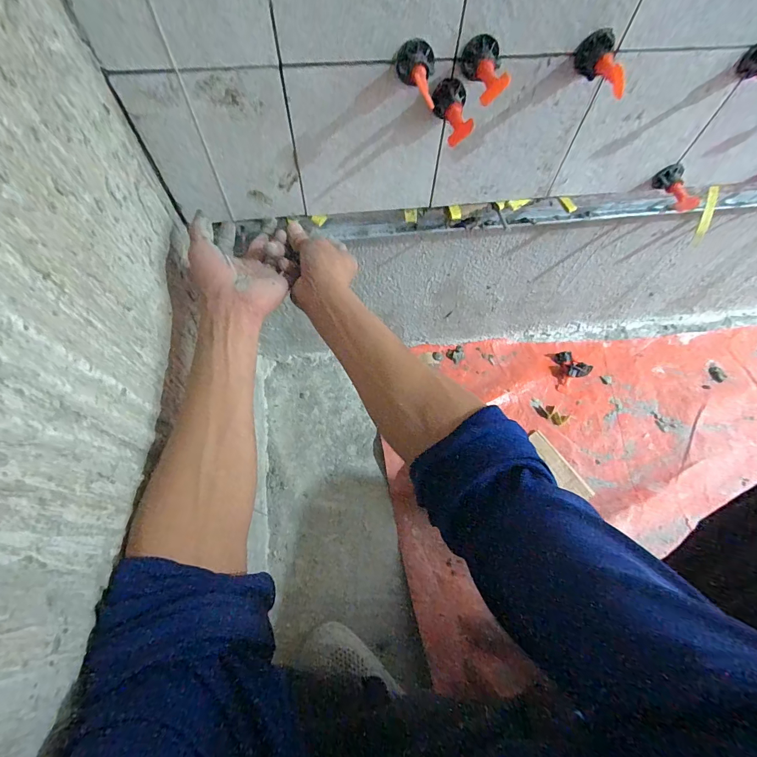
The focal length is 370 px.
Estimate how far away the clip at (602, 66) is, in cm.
33.1
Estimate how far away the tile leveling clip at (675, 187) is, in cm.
46.7
